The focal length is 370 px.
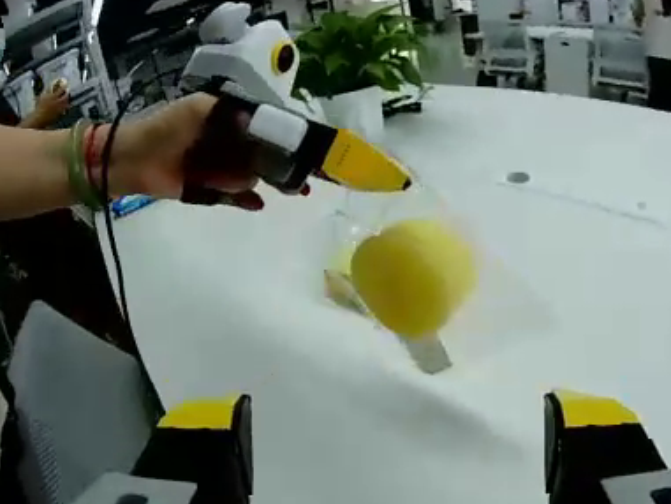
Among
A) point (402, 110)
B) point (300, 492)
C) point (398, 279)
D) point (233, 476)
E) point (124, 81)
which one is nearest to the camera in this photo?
point (233, 476)

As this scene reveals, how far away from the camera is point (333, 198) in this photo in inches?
26.28

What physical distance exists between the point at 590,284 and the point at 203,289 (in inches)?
20.40

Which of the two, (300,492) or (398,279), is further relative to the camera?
(300,492)

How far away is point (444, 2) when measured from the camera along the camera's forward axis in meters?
4.706

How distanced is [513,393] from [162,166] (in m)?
0.332

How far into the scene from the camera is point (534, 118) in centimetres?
76.6

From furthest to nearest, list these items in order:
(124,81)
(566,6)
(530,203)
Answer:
1. (124,81)
2. (566,6)
3. (530,203)

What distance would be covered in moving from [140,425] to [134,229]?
2.043 ft

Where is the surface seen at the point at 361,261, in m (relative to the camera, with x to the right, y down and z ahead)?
(0.017, 0.006, 0.245)

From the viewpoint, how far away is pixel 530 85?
2675 millimetres

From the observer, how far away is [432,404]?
0.295m

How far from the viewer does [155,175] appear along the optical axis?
0.252 metres

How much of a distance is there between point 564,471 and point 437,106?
3.550ft

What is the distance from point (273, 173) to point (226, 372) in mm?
251

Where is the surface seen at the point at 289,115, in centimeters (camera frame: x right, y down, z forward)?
(-3.0, -8.2, 21.5)

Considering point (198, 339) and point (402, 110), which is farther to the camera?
point (402, 110)

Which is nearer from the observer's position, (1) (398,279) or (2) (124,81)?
(1) (398,279)

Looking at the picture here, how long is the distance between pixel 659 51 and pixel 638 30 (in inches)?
12.16

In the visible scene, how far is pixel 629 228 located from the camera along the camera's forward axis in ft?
1.242

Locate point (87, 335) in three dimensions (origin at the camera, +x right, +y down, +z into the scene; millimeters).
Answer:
(-325, 108, 394)

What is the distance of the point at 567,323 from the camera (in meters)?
0.309

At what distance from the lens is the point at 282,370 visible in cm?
37.4
